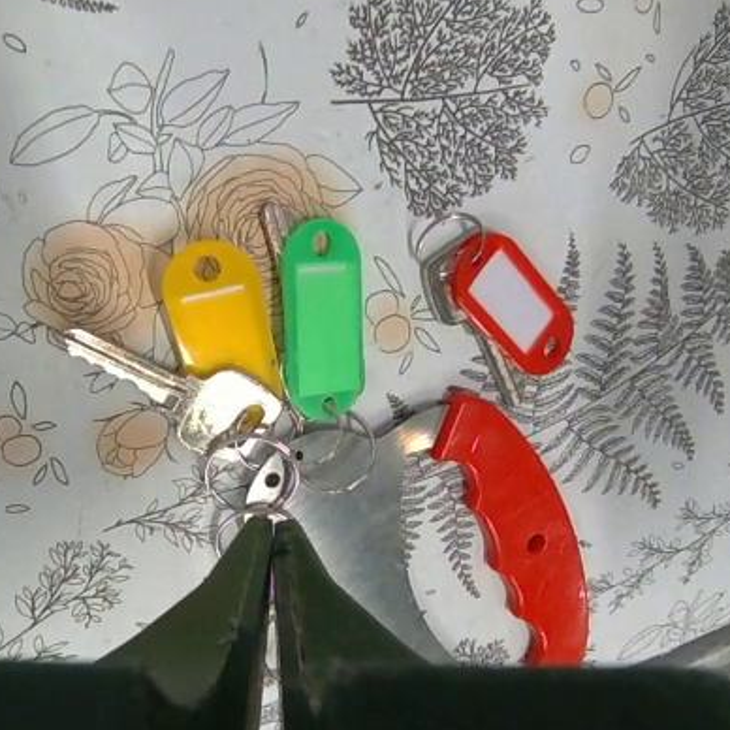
Moving the yellow-tagged key horizontally to reach the red tag at (499, 288): right or left? Format: JSON
=> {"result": "right"}
To end up at the red tag at (499, 288), should the green tag at (320, 264) be nudged left or right? Format: JSON
=> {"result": "right"}
Is the red tag at (499, 288) too wide for a parallel gripper with a 4 cm stroke? Format: JSON
=> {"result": false}
